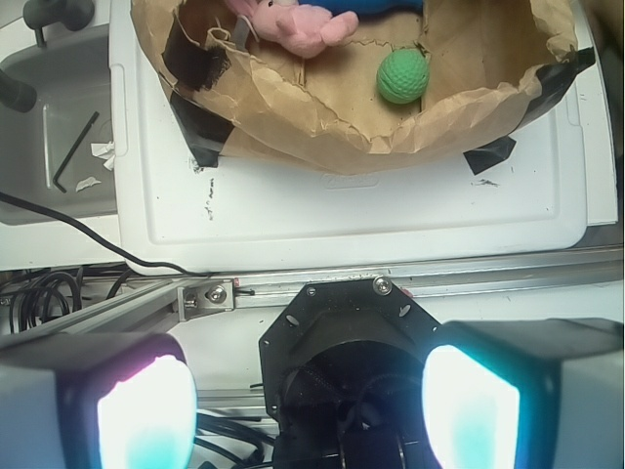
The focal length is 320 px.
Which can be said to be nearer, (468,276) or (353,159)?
(353,159)

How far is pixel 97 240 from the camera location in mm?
344

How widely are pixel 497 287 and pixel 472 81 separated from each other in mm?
183

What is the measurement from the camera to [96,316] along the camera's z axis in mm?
182

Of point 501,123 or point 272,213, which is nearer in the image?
point 501,123

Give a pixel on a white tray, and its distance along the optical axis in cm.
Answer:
(391, 211), 29.0 cm

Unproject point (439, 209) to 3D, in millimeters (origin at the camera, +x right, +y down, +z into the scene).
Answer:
(128, -26, 286)

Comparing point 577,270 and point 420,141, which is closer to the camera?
point 420,141

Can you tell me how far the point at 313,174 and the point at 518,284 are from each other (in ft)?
0.701

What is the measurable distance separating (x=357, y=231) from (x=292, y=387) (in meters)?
0.144

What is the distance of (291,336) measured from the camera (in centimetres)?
29.7

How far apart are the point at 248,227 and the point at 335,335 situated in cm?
12.9

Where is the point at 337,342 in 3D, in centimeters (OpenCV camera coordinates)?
(2.8, 7.1, 22.2)

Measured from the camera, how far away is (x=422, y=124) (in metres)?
0.149

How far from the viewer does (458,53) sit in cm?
26.3

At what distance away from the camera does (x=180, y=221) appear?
30.8cm

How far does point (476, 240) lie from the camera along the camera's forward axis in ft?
0.930

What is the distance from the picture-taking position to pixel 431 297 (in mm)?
294
